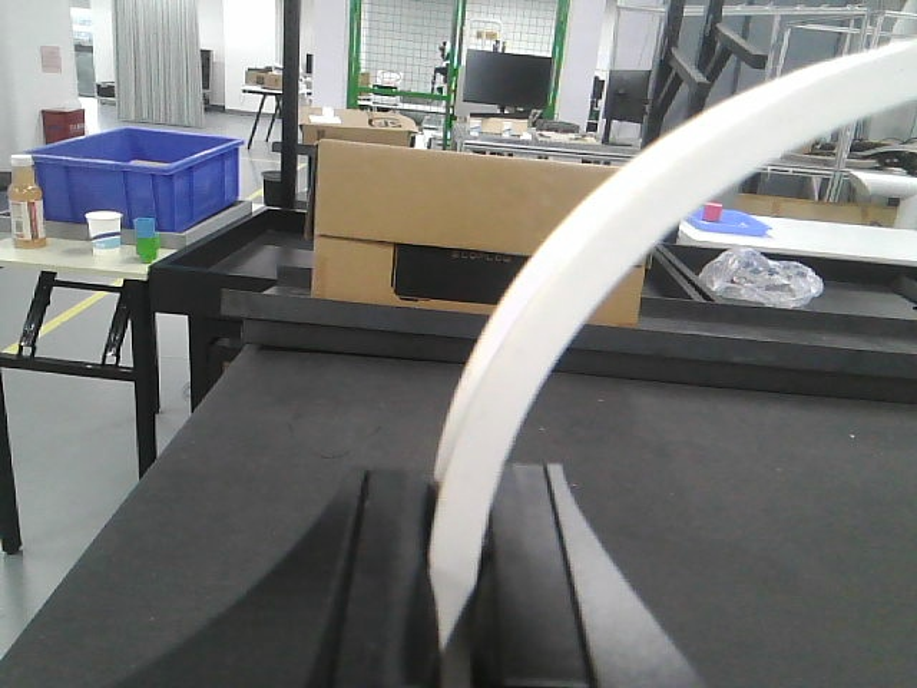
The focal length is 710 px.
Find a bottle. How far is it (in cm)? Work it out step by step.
Position in the image: (22, 201)
Opposite edges: (21, 154), (29, 247)
Size in pixels = sqrt((29 - 21)**2 + (247 - 154)**2) = 93 px
Physical size ~ 18.7 cm
Distance = focal length * physical size / size in pixels = 710 * 18.7 / 93 = 142.8 cm
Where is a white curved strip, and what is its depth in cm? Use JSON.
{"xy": [602, 215], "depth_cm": 8.4}
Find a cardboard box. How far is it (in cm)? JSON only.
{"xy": [473, 231], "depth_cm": 96.6}
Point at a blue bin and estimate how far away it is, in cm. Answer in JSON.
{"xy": [136, 172], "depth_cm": 150.9}
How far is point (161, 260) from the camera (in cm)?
143.3
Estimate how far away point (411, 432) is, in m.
0.810
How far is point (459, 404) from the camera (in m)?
0.089
